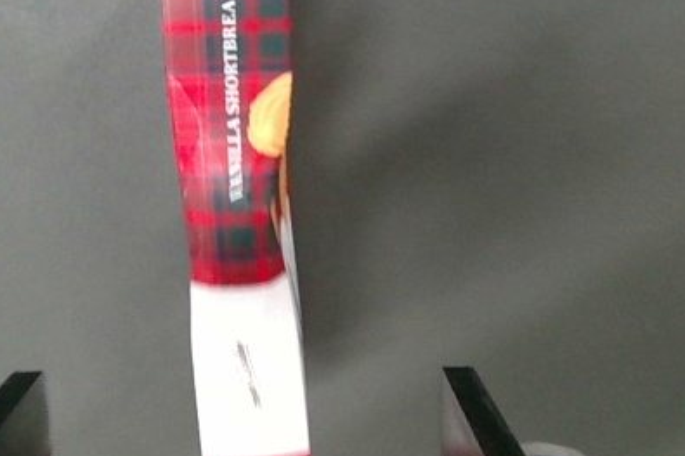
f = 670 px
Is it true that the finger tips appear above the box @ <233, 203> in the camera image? no
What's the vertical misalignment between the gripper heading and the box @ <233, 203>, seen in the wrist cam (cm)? up: 2.8
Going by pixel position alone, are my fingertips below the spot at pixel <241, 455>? no
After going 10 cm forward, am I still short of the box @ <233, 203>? no
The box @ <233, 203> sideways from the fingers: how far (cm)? left: 0.6
